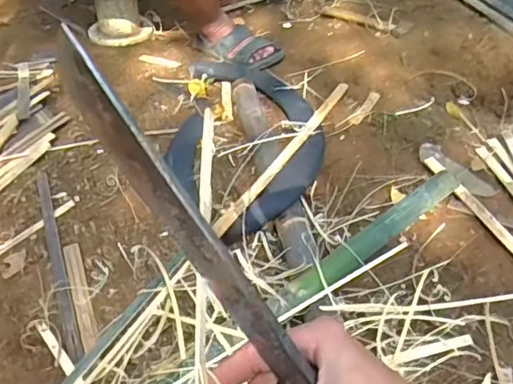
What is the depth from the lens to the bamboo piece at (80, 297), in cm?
98.0
